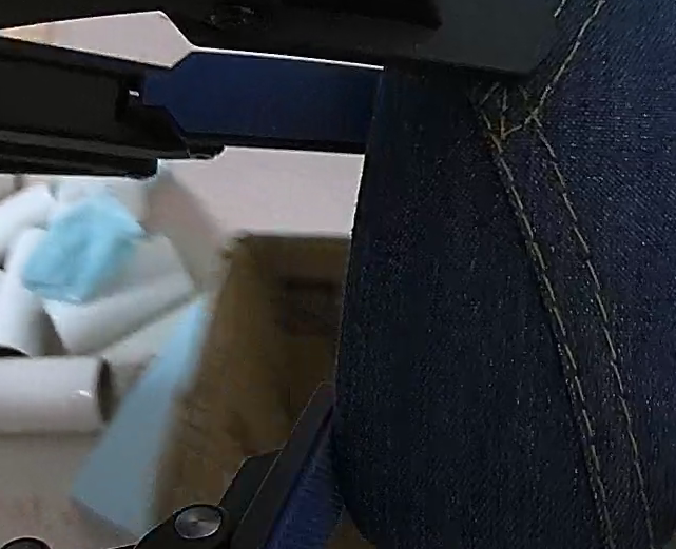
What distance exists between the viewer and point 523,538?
0.094 meters

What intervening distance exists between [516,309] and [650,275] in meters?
0.022

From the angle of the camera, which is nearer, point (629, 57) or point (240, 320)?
point (629, 57)

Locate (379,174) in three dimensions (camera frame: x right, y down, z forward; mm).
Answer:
(7, -16, 105)

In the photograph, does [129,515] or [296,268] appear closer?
[296,268]

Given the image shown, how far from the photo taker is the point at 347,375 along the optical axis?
4.26 inches

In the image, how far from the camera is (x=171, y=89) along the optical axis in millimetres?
126

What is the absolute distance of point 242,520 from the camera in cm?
8.5

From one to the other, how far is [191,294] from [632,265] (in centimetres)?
35.0

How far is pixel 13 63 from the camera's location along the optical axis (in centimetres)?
10.2

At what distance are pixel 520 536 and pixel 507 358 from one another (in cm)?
2.9

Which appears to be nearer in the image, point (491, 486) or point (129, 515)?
point (491, 486)

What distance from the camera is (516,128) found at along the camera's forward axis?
0.094 m

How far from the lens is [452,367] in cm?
9.8

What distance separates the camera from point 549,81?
0.304ft

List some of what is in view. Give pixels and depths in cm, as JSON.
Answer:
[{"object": "denim case", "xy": [533, 198], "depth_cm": 9.4}]

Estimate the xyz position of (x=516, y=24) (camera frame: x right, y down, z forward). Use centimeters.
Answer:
(2.6, -3.7, 8.9)
